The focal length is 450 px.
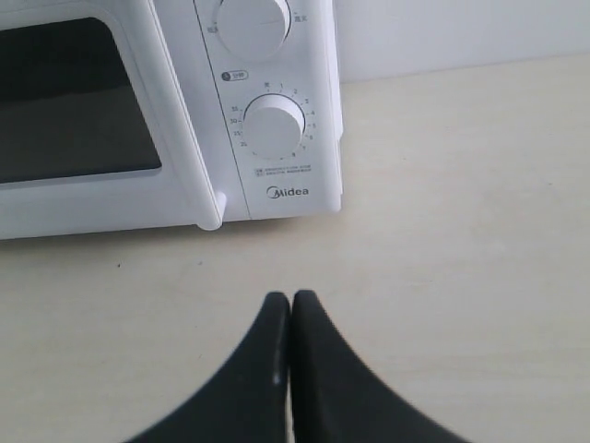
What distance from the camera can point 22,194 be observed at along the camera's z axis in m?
0.390

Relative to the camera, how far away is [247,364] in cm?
8.1

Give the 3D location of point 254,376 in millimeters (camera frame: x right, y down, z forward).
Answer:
(-6, 29, 77)

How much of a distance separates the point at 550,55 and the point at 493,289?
428 mm

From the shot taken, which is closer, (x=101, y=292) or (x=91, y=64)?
(x=91, y=64)

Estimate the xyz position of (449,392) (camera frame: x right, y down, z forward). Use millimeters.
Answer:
(91, 112, 269)

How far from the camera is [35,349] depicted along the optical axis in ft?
1.137

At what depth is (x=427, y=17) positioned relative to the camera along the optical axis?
1.907 ft

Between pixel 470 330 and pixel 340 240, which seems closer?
pixel 470 330

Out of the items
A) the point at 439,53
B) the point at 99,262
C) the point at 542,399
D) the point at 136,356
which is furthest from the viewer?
the point at 439,53

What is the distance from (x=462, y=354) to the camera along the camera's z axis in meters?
0.287

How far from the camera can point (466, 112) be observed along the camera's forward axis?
0.528 meters

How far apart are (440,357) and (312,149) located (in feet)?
0.559

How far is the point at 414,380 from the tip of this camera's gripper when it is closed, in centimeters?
19.1

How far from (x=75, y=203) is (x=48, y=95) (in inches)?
3.94

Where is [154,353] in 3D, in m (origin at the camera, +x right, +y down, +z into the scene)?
(-0.098, 0.108, 0.324)

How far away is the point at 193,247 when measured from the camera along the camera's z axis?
41.0 cm

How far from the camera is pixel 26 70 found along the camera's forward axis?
317 mm

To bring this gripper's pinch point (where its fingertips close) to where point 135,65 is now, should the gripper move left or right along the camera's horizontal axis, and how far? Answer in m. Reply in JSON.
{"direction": "left", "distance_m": 0.102}

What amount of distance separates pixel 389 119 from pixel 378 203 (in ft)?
0.534

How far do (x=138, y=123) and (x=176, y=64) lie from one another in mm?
52

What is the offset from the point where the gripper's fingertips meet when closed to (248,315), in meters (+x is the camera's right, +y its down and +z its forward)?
(-0.033, 0.053, 0.218)

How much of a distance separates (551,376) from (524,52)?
0.474 m

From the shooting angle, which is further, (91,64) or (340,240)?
(340,240)

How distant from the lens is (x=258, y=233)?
41.2cm

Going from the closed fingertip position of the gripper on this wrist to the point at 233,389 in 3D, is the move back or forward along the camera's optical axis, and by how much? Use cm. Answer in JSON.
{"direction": "back", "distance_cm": 4.7}

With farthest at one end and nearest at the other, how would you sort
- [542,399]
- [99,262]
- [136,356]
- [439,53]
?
[439,53]
[99,262]
[136,356]
[542,399]
